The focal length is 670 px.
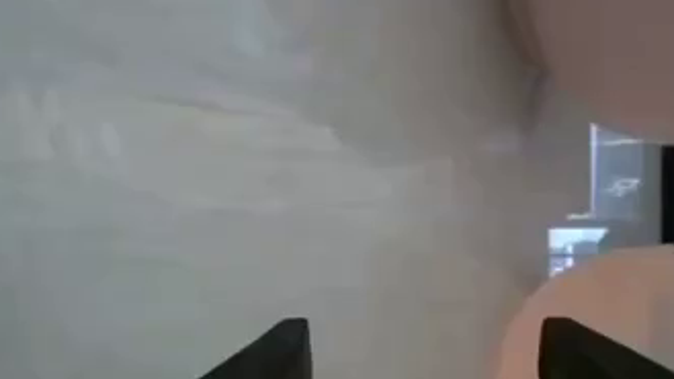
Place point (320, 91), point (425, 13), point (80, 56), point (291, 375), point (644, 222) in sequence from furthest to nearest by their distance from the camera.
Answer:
point (644, 222) > point (425, 13) > point (320, 91) > point (80, 56) > point (291, 375)

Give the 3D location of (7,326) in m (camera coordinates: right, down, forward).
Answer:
(-0.049, 0.021, 0.099)

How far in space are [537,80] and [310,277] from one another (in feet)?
0.75

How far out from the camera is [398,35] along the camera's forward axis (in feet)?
0.70

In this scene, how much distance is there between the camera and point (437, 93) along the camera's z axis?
0.24m

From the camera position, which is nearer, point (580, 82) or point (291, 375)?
point (291, 375)

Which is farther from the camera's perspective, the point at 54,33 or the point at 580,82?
the point at 580,82

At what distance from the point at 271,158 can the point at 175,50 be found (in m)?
0.04

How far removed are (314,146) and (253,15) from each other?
3.6 centimetres

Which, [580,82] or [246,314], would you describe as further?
[580,82]

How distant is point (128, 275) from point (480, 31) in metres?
0.20

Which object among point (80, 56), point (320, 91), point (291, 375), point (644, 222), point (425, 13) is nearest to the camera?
point (291, 375)

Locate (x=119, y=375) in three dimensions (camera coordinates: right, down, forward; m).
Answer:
(-0.038, 0.033, 0.116)

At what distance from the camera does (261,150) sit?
153 mm

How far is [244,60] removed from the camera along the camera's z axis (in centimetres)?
15.0

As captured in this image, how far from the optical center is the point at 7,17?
4.04 inches

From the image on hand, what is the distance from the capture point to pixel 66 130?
11.0cm

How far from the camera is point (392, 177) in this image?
0.679ft

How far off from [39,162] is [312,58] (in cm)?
8.3

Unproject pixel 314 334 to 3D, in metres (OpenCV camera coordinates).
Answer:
(-0.006, 0.037, 0.168)

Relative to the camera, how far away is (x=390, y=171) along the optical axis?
0.21m

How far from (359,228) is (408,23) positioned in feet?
0.24

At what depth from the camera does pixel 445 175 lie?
243 millimetres
